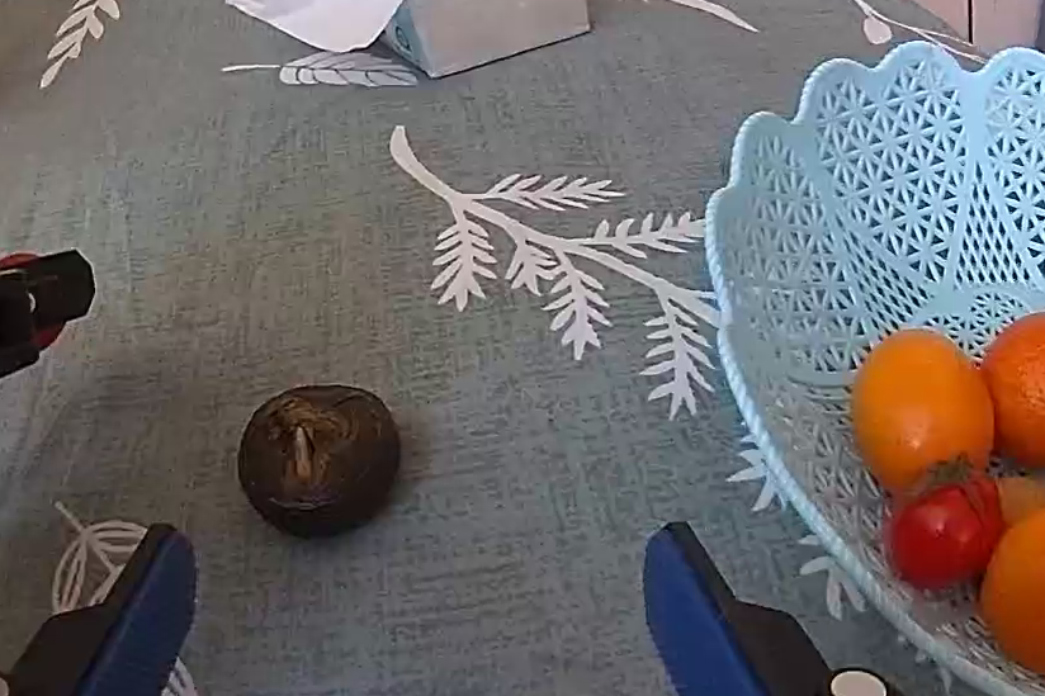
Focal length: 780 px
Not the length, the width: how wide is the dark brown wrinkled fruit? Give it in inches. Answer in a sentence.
Width-wise, the dark brown wrinkled fruit comes in at 1.6 inches.
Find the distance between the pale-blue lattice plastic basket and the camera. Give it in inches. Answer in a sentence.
The estimated depth of the pale-blue lattice plastic basket from the camera is 7.8 inches.
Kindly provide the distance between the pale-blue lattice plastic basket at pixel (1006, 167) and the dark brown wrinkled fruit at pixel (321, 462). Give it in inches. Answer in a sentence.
The actual distance between the pale-blue lattice plastic basket and the dark brown wrinkled fruit is close to 9.2 inches.
